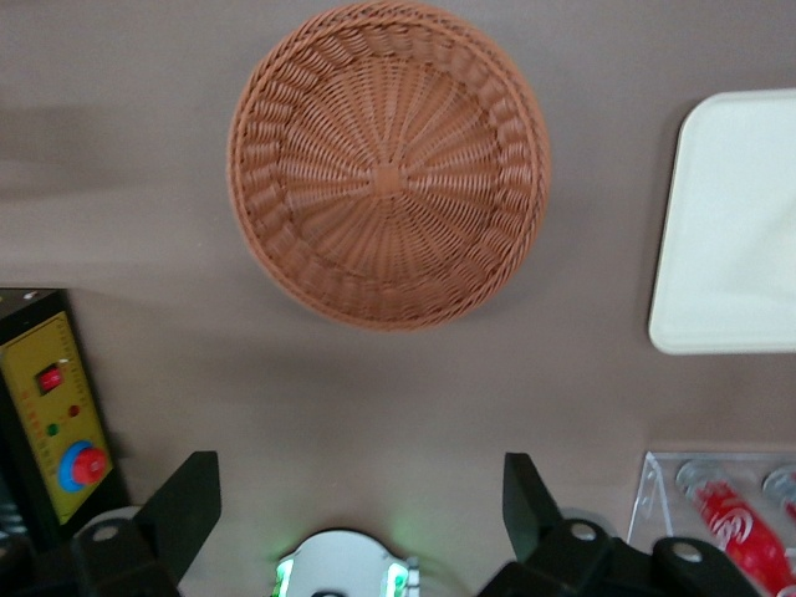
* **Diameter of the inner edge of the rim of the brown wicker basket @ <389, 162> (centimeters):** 27
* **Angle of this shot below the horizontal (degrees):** 68
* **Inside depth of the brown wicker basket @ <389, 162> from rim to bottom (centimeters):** 5
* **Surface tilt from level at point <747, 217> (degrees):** 0
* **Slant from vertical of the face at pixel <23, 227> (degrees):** 90
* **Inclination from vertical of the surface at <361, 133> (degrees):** 88
